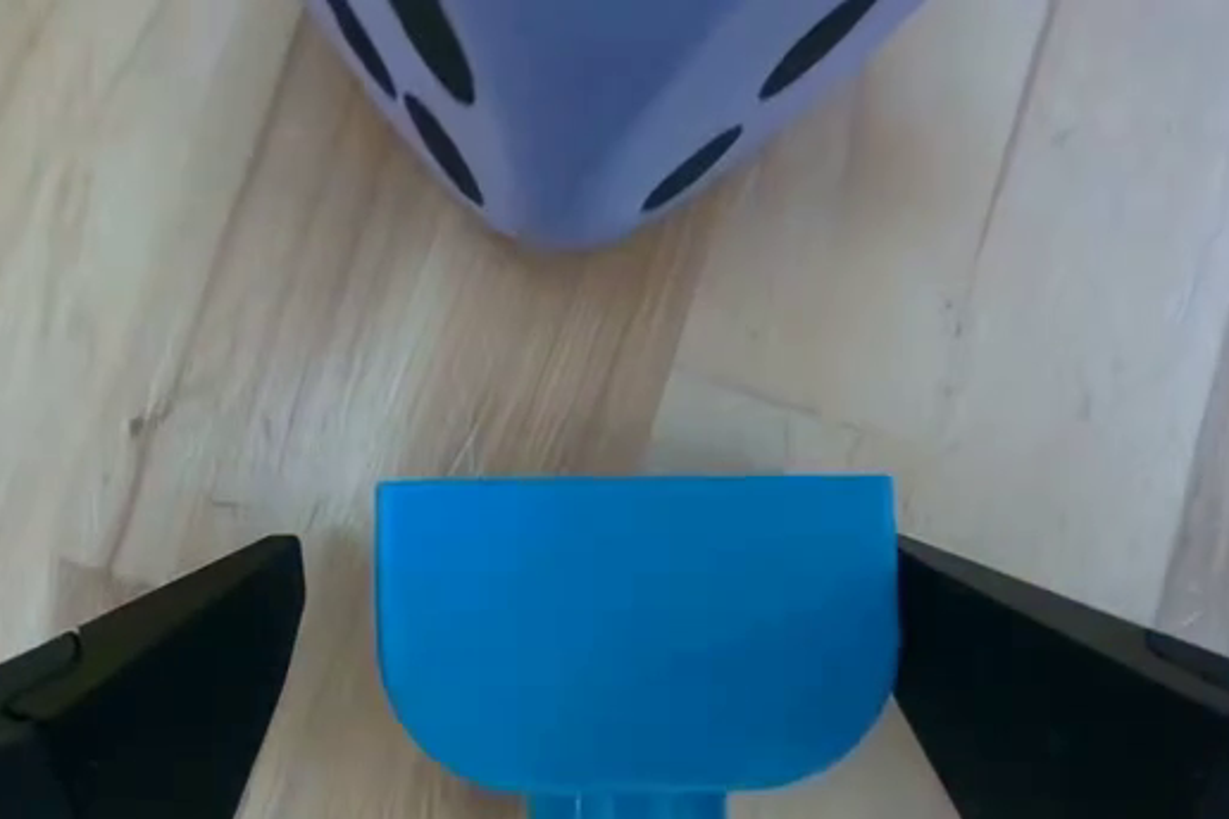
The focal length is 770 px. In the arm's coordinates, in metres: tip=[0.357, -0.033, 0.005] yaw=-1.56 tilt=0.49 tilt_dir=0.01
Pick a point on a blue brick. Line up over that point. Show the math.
Blue brick: pixel (629, 624)
Where the gripper would land: (593, 570)
Gap right in the picture ≈ 0.003 m
Gap up in the picture ≈ -0.005 m
Picture right, in the arm's axes = (cos(yaw), sin(yaw)) = (cos(-1.56), sin(-1.56)) = (0.011, -1.000)
Picture up, in the arm's axes = (-sin(yaw), cos(yaw)) = (1.000, 0.011)
Move = gap right × picture right + gap up × picture up = 0.003 × (0.011, -1.000) + (-0.005) × (1.000, 0.011) = (-0.005, -0.003) m
Target = tip + move = (0.357, -0.033) + (-0.005, -0.003) = (0.352, -0.036) m
Distance to move = √((-0.005)² + (-0.003)²) = 0.006 m
Lined up already (within 0.02 m)? 0.006 < 0.02, so yes
